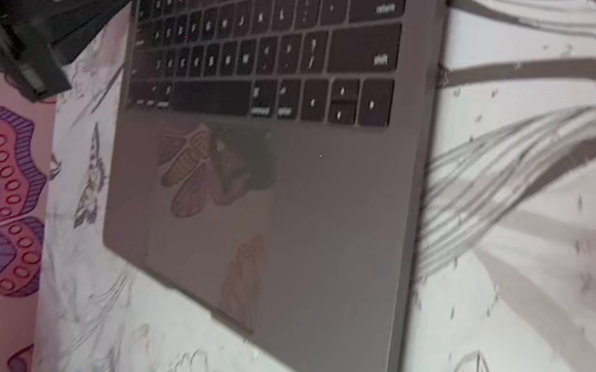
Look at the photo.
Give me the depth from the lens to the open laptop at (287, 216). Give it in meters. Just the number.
0.233
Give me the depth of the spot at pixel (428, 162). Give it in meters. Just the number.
0.176
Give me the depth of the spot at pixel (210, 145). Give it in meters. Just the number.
0.298
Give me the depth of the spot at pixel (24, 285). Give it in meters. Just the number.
0.674
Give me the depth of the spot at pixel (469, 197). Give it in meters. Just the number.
0.160
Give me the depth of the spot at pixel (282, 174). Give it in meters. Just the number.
0.238
